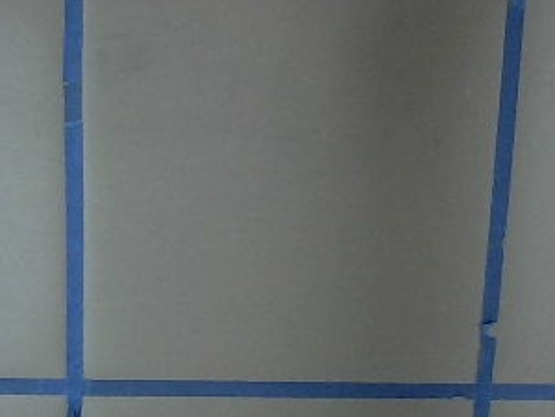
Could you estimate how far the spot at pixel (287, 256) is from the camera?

49 cm.

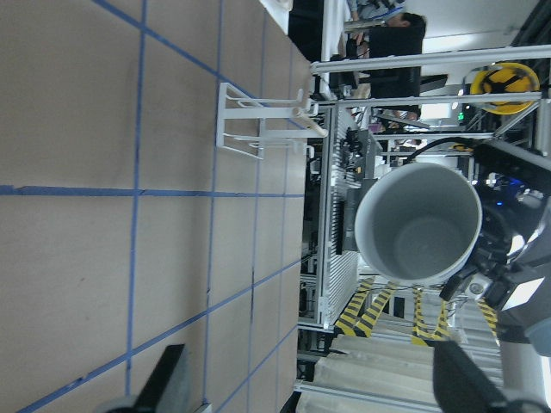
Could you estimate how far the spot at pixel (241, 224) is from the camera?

96 cm.

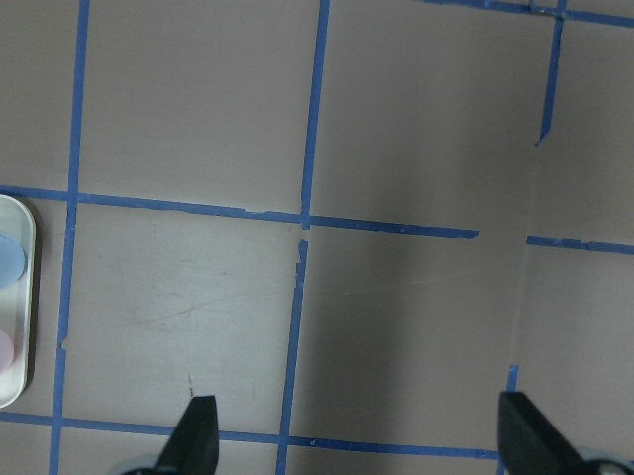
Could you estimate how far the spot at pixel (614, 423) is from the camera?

51 cm.

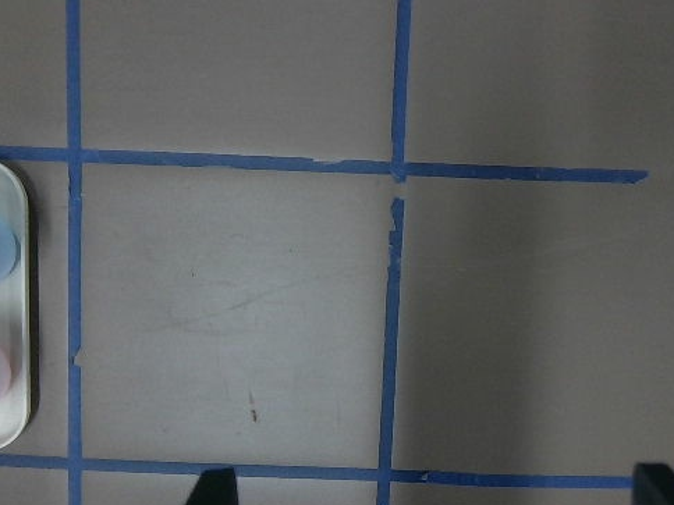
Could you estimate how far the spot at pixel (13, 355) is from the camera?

51 cm.

